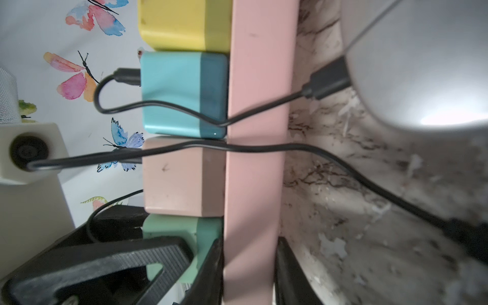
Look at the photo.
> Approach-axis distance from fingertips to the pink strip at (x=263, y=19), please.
2.2 cm
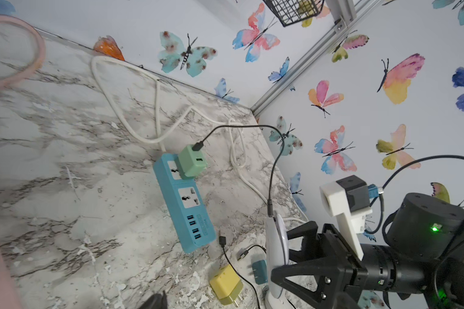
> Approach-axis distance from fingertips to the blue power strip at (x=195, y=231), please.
19.9 cm
